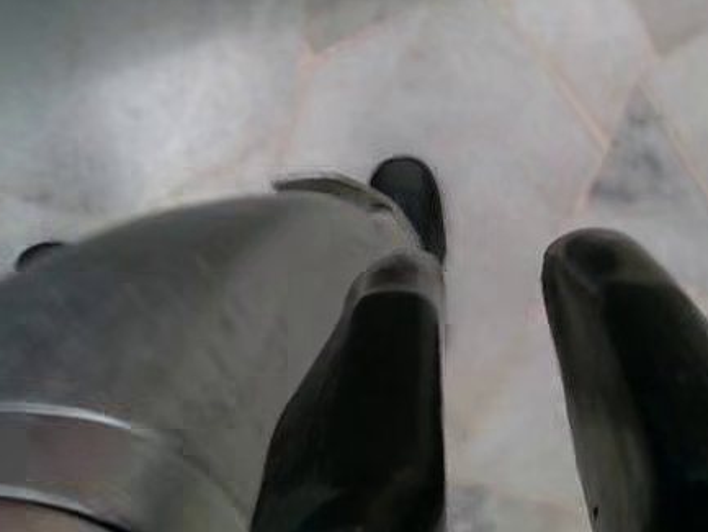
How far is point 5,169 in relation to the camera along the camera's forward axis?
633 mm

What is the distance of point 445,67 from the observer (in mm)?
606

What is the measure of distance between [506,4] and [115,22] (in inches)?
14.24

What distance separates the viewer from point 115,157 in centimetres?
62.9

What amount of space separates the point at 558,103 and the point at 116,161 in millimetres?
419

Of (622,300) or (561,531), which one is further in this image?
(561,531)

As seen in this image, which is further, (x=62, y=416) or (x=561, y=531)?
(x=561, y=531)

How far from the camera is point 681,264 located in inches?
24.67

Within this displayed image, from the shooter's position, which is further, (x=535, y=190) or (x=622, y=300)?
(x=535, y=190)

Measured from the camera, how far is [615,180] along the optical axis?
2.021 feet

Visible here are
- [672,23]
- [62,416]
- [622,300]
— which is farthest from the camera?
[672,23]

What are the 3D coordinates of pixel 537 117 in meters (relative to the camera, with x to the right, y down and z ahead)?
(0.173, -0.140, 0.609)

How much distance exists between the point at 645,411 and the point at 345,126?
57.3cm

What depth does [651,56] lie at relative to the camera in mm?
602

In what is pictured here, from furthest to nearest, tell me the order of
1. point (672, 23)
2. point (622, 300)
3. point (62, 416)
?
point (672, 23), point (62, 416), point (622, 300)

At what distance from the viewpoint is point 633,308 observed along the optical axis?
0.072 meters

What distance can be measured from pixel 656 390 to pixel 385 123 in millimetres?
570

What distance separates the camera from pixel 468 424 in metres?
0.654

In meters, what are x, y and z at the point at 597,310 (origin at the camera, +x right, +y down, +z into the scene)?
(0.028, 0.005, 0.075)

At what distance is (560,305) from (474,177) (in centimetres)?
54.0

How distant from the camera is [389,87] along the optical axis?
24.01 inches

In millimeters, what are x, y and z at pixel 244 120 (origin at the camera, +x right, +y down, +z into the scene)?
(-102, -136, 619)

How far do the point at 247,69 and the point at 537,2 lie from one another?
0.277m
